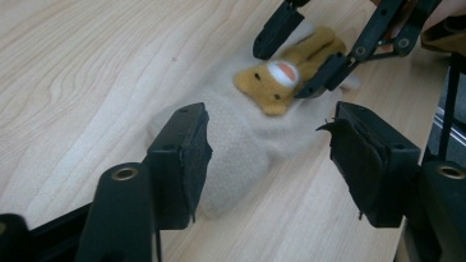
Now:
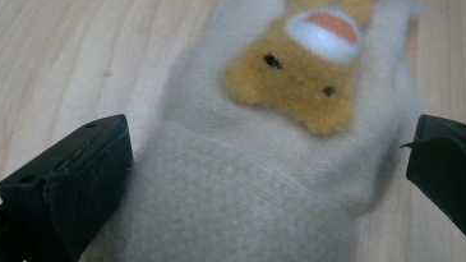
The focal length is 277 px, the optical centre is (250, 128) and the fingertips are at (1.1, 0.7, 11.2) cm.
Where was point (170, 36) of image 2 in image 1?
[214, 51]
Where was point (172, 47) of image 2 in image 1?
[215, 57]
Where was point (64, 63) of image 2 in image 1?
[154, 46]
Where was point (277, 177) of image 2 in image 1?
[242, 122]
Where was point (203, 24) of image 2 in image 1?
[234, 51]
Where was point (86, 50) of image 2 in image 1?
[167, 43]
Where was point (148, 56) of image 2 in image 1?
[199, 58]
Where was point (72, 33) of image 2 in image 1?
[163, 32]
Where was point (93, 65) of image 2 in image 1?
[169, 53]
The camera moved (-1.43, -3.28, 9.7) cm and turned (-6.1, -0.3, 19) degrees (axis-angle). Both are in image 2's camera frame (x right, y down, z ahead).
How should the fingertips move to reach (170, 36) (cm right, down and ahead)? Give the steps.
In image 1: (214, 51)
Lens distortion: small, but the shift is too small to rely on once the turn is undone
Depth by eye ≈ 14.0 cm
Right of the camera = (x − centre x) × depth ÷ focal length = (170 − 250) × 14.0 ÷ 277 = -4.0 cm
Down from the camera = (y − centre y) × depth ÷ focal length = (36 − 128) × 14.0 ÷ 277 = -4.6 cm
From the fingertips = (right, down, depth) − fingertips = (-4.0, -4.6, 14.0) − (1.1, 0.7, 11.2) = (-5.1, -5.3, 2.8) cm
Would closing now pinch that exact spot? no
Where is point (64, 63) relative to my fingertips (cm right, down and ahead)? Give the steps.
In image 1: (154, 46)
Lens distortion: small
Corrected for the turn = (154, 46) rotated by (6.1, 0.3, -19) degrees = (126, 51)
Shift in x = 126 − 64 = 62 px
Pixels from centre = 126 − 250 = -124 px
Depth = (focal length × move right − pixels from centre × move ahead) ÷ shift = (277 × (-1.43) − (-124) × 9.7) ÷ 62 = (-396.11 − (-1202.8)) ÷ 62 = 806.69 ÷ 62 = 13.0 cm
Right of the camera = (x − centre x) × depth ÷ focal length = (64 − 250) × 13.0 ÷ 277 = -8.7 cm
Down from the camera = (y − centre y) × depth ÷ focal length = (63 − 128) × 13.0 ÷ 277 = -3.1 cm
From the fingertips = (right, down, depth) − fingertips = (-8.7, -3.1, 13.0) − (1.1, 0.7, 11.2) = (-9.8, -3.8, 1.8) cm
Would closing now pinch that exact spot? no
